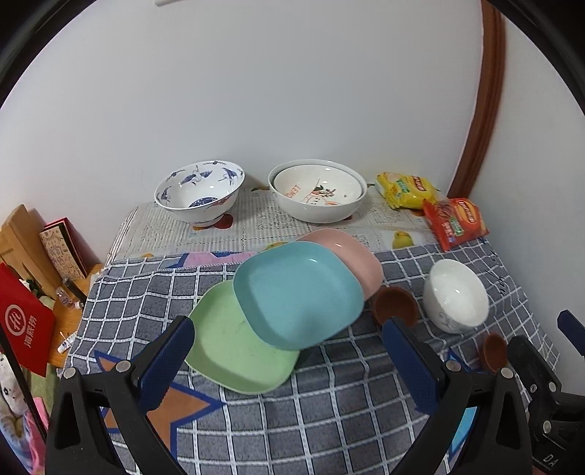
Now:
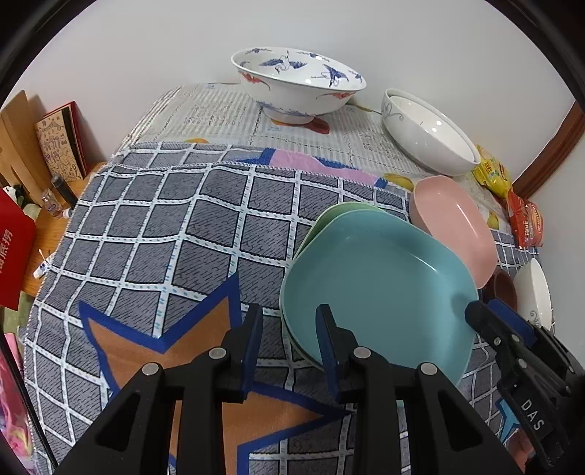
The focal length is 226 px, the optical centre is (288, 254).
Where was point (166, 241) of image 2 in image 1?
[133, 318]
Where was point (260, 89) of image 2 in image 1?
[173, 214]
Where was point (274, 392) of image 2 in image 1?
[183, 389]
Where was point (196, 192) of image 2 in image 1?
[145, 290]
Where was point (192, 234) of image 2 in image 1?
[144, 313]
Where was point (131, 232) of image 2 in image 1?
[117, 315]
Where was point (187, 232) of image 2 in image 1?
[141, 312]
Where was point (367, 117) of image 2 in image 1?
[269, 195]
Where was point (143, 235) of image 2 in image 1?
[123, 316]
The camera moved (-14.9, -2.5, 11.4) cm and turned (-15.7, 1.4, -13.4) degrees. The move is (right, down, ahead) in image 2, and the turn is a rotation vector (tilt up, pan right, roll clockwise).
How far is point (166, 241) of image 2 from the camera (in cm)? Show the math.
In image 1: (133, 318)
Lens distortion: too large to triangulate
Estimated depth ≈ 14.8 cm
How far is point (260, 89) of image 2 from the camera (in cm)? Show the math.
In image 1: (173, 214)
Lens distortion: too large to triangulate
Estimated depth ≈ 20.1 cm
